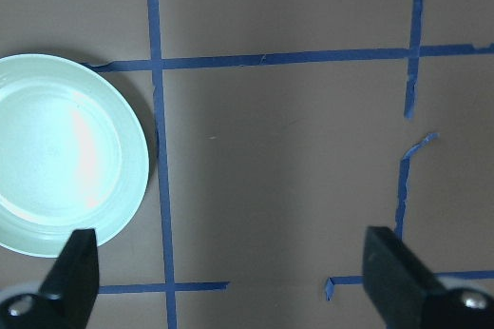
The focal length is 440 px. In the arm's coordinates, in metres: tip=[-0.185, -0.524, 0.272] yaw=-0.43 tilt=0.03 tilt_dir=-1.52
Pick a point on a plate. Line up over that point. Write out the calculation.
Plate: at (43, 149)
Where the gripper would land: (212, 107)
Gap right in the picture ≈ -0.164 m
Gap up in the picture ≈ -0.038 m
Picture right, in the arm's axes = (cos(yaw), sin(yaw)) = (cos(-0.43), sin(-0.43)) = (0.909, -0.417)
Picture up, in the arm's axes = (-sin(yaw), cos(yaw)) = (0.417, 0.909)
Move = gap right × picture right + gap up × picture up = -0.164 × (0.909, -0.417) + (-0.038) × (0.417, 0.909) = (-0.165, 0.034) m
Target = tip + move = (-0.185, -0.524) + (-0.165, 0.034) = (-0.350, -0.490) m
Length of the move = √((-0.165)² + 0.034²) = 0.168 m
Lined up before the move (within 0.02 m)? 0.168 ≥ 0.02, so no
